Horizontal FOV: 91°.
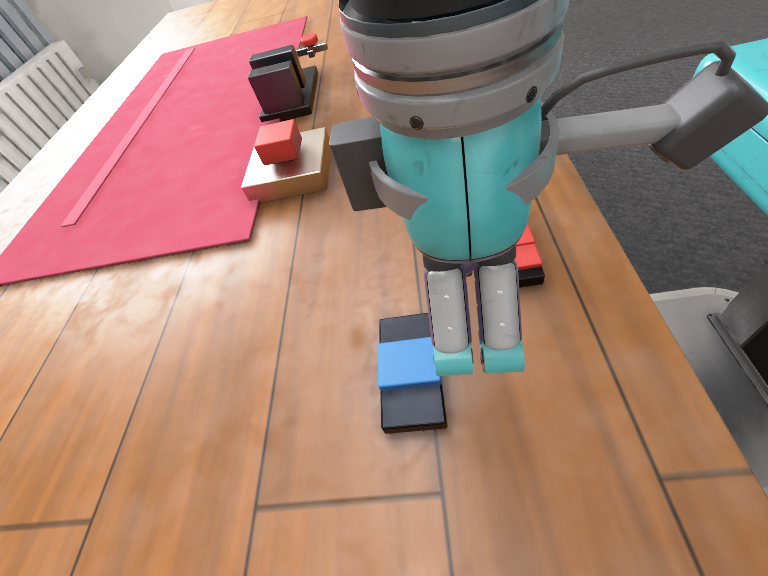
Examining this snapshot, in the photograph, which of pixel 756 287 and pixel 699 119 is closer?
pixel 699 119

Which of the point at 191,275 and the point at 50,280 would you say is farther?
the point at 50,280

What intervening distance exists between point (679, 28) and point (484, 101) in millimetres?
2779

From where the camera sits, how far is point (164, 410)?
0.352m

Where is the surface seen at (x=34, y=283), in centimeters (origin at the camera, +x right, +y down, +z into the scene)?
(-47.3, -0.6, 51.4)

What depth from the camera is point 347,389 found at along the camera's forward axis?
32.7cm

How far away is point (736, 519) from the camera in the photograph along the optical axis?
226 mm

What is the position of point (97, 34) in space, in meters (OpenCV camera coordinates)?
(-1.900, -1.681, 2.519)

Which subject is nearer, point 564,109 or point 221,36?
point 221,36

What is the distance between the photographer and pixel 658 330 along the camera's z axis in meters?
0.303

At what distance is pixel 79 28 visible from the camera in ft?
8.167

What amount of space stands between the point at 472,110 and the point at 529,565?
0.263 metres

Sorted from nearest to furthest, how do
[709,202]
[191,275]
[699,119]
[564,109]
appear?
1. [699,119]
2. [191,275]
3. [709,202]
4. [564,109]

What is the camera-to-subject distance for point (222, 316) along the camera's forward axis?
1.338 feet

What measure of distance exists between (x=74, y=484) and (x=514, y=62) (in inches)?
17.25

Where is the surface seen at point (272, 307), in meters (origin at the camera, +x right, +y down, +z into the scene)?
(-0.118, 0.021, 0.401)

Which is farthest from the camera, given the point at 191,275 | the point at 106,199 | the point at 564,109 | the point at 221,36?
the point at 564,109

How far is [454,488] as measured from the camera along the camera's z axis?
0.265m

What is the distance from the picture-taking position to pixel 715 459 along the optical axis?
24.5 centimetres

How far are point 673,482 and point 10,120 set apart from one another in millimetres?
2966

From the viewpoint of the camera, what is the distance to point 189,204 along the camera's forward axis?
0.542 metres

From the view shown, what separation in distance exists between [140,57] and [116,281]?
926 mm

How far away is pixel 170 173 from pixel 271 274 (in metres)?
0.324
